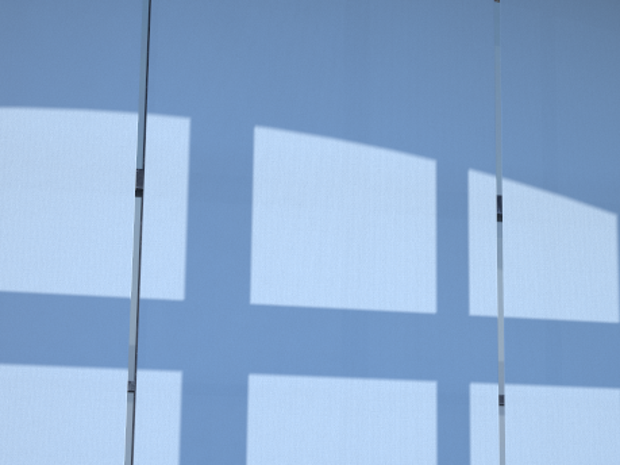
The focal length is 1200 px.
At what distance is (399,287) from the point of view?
14.3 feet

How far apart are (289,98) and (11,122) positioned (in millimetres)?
997

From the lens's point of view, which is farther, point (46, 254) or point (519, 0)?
point (519, 0)

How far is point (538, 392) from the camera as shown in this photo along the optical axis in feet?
14.3

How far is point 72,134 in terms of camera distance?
4.26 metres

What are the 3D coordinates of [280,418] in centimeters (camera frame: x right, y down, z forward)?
(-10, 65, 416)

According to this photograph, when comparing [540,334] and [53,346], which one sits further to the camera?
[540,334]

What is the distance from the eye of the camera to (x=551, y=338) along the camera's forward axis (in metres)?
4.44

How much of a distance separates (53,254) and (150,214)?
37 centimetres

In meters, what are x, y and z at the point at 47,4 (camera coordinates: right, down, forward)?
(-0.93, -0.81, 4.36)

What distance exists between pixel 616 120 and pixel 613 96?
0.10 metres

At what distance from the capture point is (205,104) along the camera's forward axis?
4.39 meters

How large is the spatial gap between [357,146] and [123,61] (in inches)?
35.3

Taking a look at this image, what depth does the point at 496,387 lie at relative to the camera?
4.35 m

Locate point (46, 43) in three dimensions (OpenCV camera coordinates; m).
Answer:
(-0.93, -0.66, 4.32)

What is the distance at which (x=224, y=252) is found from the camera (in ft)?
14.0

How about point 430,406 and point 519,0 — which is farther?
point 519,0

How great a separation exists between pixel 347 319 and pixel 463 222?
0.59 metres

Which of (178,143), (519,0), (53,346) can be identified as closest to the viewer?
(53,346)

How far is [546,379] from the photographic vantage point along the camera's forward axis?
4.39 m

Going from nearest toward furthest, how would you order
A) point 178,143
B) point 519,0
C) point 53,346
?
point 53,346 < point 178,143 < point 519,0

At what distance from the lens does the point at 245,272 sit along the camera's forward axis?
4.26m

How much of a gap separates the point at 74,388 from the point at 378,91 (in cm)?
157
